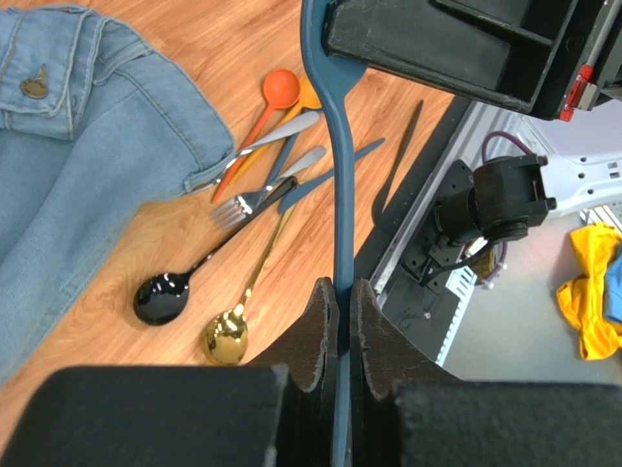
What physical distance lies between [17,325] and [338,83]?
285mm

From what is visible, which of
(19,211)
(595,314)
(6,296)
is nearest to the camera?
(6,296)

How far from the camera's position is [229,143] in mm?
383

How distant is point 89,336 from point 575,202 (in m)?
0.46

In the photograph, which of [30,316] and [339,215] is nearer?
[339,215]

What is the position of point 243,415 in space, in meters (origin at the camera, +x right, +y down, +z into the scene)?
(-0.005, 0.014, 0.032)

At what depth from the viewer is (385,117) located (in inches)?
21.72

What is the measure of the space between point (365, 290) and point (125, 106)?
30.8 centimetres

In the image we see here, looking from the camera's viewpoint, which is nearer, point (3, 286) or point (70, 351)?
point (3, 286)

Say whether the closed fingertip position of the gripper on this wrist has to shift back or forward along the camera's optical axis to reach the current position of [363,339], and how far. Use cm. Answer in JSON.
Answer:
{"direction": "back", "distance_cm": 5.9}

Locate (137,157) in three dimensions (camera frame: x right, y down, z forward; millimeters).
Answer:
(-142, -62, 359)

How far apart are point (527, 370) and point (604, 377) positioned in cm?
20.1

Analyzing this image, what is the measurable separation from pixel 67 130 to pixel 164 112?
7.3cm

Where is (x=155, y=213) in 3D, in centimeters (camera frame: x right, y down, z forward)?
(-13.7, -1.8, 38.9)

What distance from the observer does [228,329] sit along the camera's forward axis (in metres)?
0.37

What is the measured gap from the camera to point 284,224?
1.449 ft

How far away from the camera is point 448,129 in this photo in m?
0.61

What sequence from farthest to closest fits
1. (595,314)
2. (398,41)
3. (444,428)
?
(595,314)
(398,41)
(444,428)

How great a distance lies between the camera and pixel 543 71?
13.9 centimetres

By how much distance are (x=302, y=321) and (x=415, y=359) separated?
33 millimetres

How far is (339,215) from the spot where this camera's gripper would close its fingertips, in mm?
31

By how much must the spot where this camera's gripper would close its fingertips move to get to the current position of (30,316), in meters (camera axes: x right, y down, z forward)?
(-0.203, 0.036, 0.154)

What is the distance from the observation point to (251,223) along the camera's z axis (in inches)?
16.84

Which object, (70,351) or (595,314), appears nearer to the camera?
(70,351)

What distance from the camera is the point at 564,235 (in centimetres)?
68.1

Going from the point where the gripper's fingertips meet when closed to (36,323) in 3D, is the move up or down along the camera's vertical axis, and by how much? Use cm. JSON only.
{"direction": "down", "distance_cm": 4.4}

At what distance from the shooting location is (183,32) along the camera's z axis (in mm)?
443
